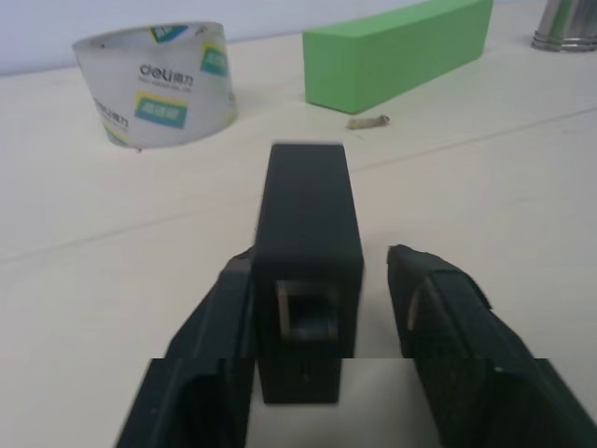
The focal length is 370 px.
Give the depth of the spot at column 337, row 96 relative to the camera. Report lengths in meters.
about 0.26 m
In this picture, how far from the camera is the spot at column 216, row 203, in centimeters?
about 19 cm
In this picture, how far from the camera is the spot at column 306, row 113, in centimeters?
about 28 cm
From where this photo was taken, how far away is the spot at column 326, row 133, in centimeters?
about 25 cm
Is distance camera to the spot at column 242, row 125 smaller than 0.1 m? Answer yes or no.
no
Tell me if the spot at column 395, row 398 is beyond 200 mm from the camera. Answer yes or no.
no
